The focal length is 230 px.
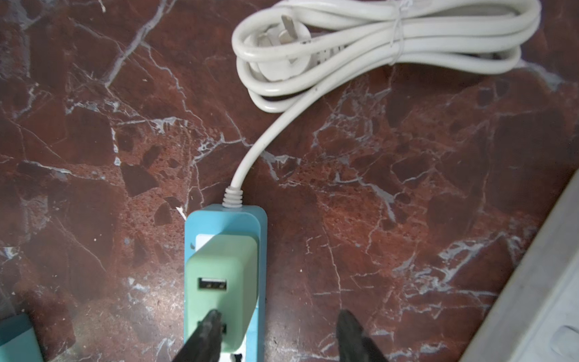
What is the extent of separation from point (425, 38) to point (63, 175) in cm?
27.4

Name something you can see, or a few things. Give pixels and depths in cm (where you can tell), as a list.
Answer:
- coiled white cord [382,38]
- blue power strip [261,228]: 14.1 cm
- pale green plug [222,284]: 9.5 cm

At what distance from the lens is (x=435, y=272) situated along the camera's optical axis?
0.551 ft

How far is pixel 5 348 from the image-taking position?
153 mm

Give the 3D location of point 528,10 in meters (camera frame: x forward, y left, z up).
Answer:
(0.138, -0.131, 0.088)

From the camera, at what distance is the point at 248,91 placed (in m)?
0.170

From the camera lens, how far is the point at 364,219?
0.169 meters

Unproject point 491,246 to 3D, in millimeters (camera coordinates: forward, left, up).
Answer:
(167, -140, -43)

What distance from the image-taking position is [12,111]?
0.175 meters

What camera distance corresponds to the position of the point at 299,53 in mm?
134

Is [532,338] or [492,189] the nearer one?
[532,338]

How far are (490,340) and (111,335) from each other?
27.9 cm

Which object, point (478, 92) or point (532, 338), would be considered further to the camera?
point (478, 92)

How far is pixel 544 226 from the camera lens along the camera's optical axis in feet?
0.533

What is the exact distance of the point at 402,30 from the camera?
13.9cm

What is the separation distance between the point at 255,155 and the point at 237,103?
0.043m

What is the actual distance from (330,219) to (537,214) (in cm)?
14.0
